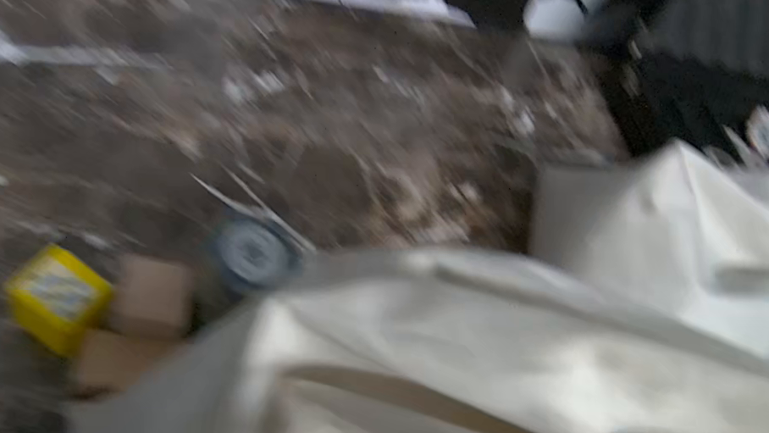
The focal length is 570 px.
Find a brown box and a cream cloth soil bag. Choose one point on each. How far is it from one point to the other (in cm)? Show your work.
Brown box: at (152, 308), depth: about 25.4 cm
Cream cloth soil bag: at (749, 252), depth: about 33.5 cm
Gap in the image plane: about 33.0 cm
Depth gap = 33.5 - 25.4 = 8.1 cm
Total distance = sqrt(gap in the image plane^2 + depth gap^2) = sqrt(33.0^2 + 8.1^2) = 34.0 cm
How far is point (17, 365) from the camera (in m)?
0.253
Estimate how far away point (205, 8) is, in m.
0.404
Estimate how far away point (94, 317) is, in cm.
25.5
